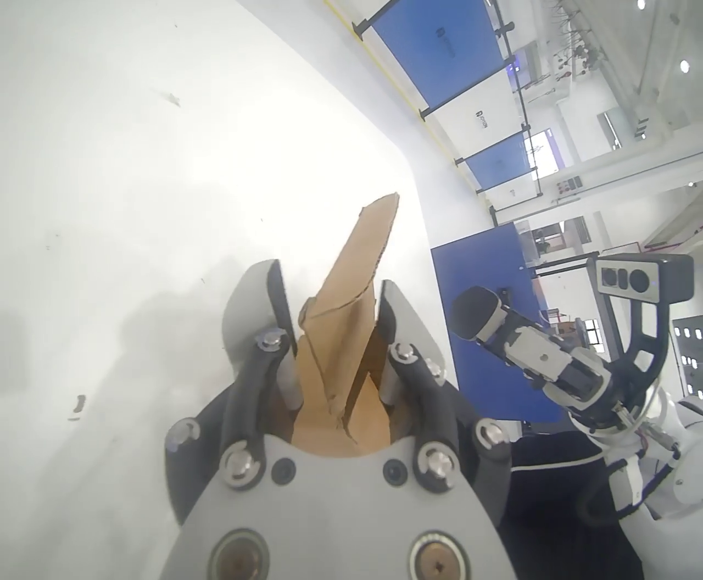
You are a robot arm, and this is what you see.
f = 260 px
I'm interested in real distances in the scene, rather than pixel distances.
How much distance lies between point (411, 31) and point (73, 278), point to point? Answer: 3.59 metres.
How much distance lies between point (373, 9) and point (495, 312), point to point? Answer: 3.36 metres.
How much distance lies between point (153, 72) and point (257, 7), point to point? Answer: 2.00 metres.
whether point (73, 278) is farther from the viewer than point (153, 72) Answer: No.
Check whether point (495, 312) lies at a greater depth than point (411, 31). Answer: No.
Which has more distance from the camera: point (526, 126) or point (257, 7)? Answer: Point (526, 126).
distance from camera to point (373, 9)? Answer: 2.30 metres.
